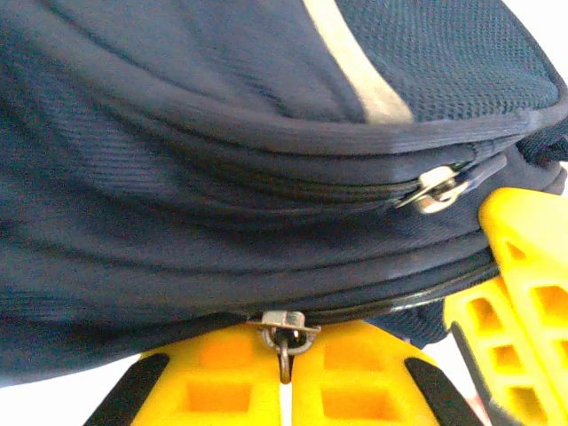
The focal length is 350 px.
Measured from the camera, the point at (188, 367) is 6 cm away.
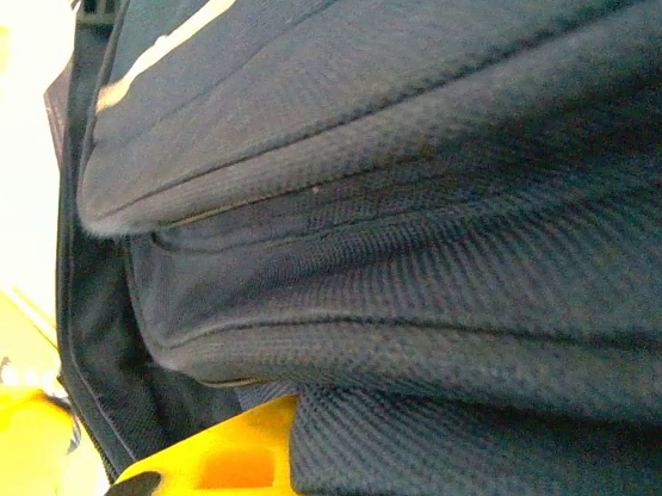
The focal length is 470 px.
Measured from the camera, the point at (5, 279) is 45 cm away.
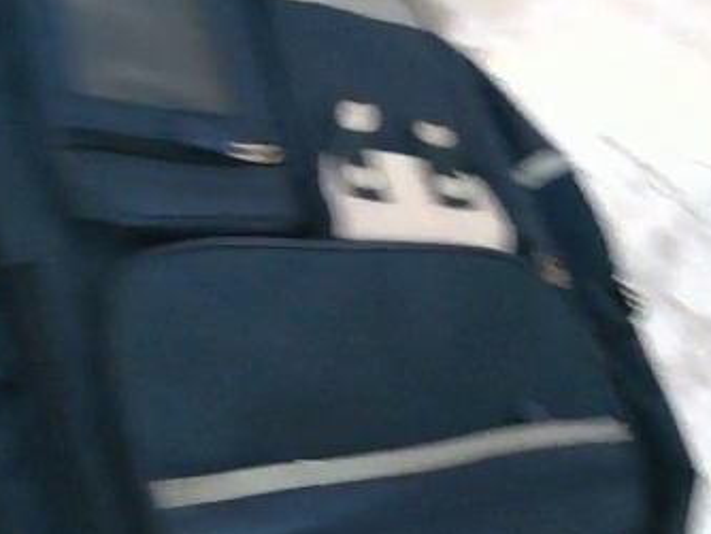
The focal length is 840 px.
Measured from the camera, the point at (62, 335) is 29 cm away.
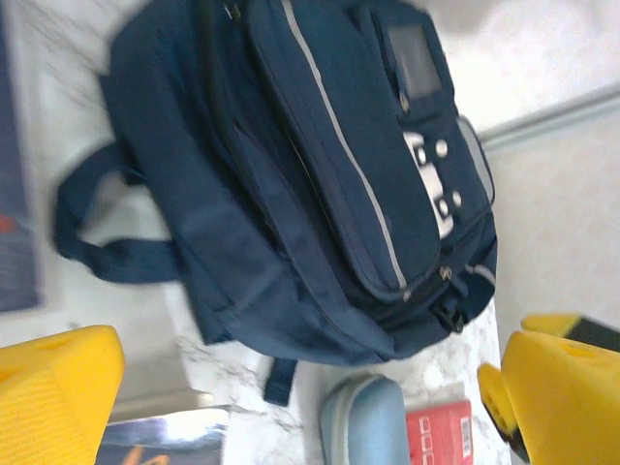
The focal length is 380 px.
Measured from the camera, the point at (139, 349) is 21 cm away.
